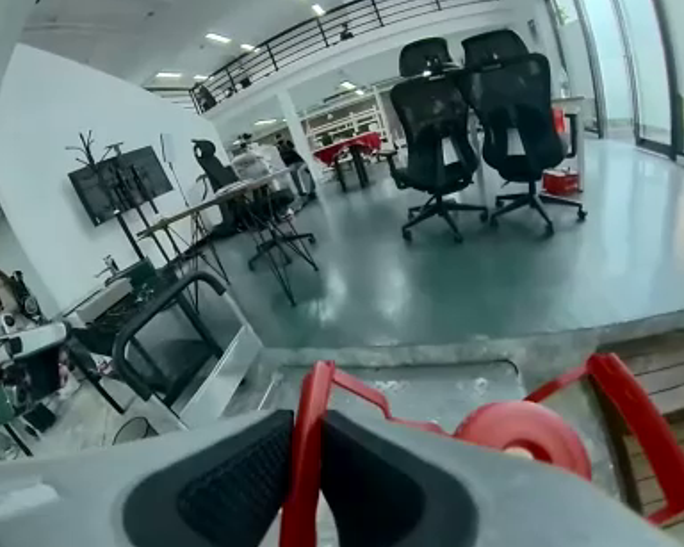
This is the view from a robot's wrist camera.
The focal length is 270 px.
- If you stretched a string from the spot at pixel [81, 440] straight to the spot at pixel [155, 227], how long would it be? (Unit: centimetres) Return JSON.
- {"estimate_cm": 172.4}
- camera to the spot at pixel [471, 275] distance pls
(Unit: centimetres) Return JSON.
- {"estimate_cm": 134.3}
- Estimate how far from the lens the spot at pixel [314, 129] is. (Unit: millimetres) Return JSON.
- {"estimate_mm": 5971}
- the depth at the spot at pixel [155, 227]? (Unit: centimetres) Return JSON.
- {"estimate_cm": 144.8}
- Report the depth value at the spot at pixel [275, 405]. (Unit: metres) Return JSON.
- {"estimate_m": 1.108}
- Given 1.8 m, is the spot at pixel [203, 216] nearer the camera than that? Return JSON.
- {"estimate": false}
